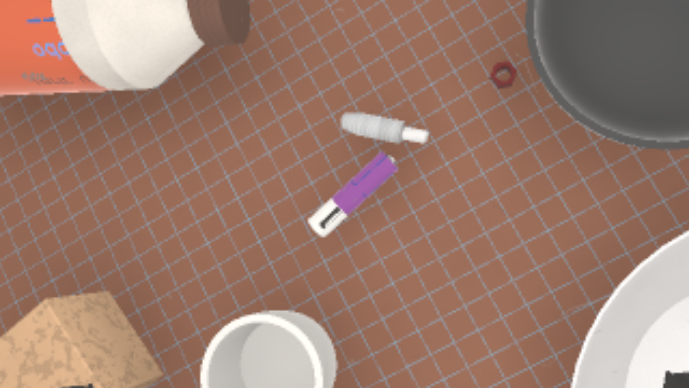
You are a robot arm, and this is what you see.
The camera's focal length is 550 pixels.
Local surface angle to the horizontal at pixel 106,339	90°
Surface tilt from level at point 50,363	0°
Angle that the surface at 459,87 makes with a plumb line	90°
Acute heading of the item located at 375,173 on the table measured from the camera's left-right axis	41°
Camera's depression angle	75°
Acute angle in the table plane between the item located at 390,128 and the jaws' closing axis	15°
